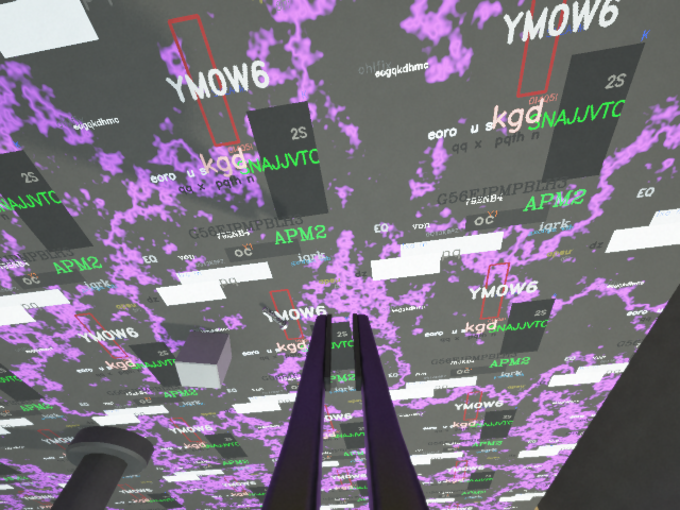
**Question:** how far is it the block seen at column 204, row 359 to the spot at column 557, row 256
Answer in centimeters. Spell it out.
**Answer:** twenty-eight centimetres

**Question:** the depth at the bolt seen at column 276, row 318, in centimeters? Spell it out.
**Answer:** twenty-four centimetres

**Question:** What's the camera depth reading for the block seen at column 204, row 359, in centimeters? Spell it out.
**Answer:** twenty-three centimetres

**Question:** Along the viewing direction, how far away is the spot at column 66, row 462, in centimeters? Spell it out.
**Answer:** thirty-nine centimetres

**Question:** Nearer to camera: the spot at column 487, row 461, or the spot at column 521, row 162?
**Answer:** the spot at column 521, row 162

**Question:** How much distance separates the camera from the spot at column 60, row 384, in centimeters? Spell it out.
**Answer:** twenty-nine centimetres

**Question:** How far is the bolt seen at column 276, row 318 from the spot at column 66, row 462, in centimeters? Spell it out.
**Answer:** forty-two centimetres

